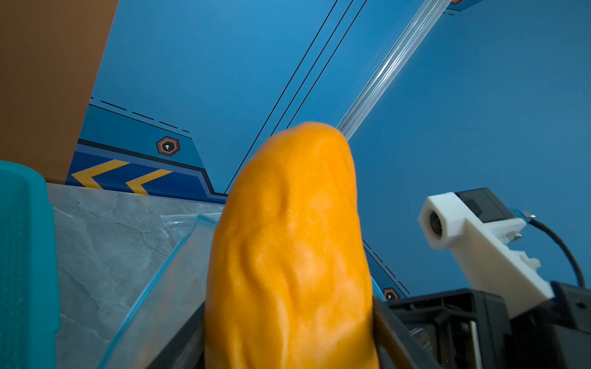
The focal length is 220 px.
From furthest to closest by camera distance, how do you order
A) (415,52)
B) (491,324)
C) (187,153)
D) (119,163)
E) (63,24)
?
(415,52) → (187,153) → (119,163) → (63,24) → (491,324)

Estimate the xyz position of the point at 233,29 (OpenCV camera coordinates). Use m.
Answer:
(-0.114, -0.268, 0.401)

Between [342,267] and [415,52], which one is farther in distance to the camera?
[415,52]

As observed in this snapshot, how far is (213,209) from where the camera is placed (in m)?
0.582

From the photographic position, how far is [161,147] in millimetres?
460

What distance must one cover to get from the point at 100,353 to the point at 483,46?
0.891 meters

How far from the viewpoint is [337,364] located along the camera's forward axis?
0.224 ft

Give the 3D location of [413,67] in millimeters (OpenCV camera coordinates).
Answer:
(339, -316, 631)

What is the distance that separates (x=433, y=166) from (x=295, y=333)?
0.620 meters

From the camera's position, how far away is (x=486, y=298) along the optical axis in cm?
11.3

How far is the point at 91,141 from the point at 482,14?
2.944ft

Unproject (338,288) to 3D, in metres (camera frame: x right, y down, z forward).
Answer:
(0.015, 0.033, 0.075)

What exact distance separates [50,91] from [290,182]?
453 mm

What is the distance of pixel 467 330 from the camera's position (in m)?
0.110

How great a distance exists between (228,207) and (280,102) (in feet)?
1.670

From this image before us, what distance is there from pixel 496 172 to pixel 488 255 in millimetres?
481

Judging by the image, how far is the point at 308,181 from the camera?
0.084 m

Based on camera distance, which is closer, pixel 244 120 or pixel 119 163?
pixel 119 163

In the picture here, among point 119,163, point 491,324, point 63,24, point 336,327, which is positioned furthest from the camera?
point 119,163

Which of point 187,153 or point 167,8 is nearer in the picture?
point 167,8

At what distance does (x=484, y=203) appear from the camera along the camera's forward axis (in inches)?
6.13

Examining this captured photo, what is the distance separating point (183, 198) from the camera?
540 mm

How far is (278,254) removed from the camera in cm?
7.1
